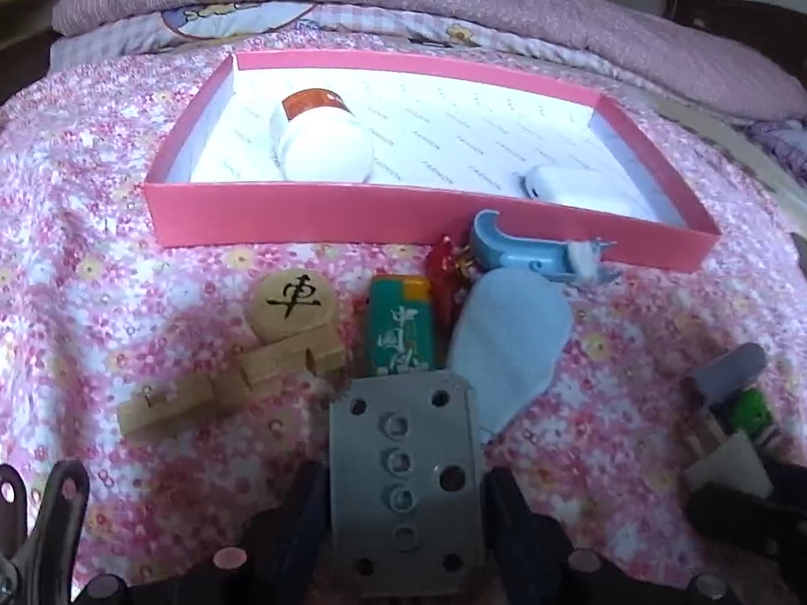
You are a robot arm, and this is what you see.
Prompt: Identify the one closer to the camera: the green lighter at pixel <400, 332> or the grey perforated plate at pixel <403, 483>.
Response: the grey perforated plate

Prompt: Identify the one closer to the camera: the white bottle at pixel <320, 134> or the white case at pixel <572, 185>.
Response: the white bottle

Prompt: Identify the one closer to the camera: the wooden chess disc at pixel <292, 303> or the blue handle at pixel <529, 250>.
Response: the wooden chess disc

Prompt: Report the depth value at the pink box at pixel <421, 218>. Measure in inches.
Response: 6.6 inches

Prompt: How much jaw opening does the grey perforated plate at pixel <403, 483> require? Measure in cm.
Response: 4.0 centimeters

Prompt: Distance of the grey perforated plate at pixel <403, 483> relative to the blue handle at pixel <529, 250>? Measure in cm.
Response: 11.5 centimeters

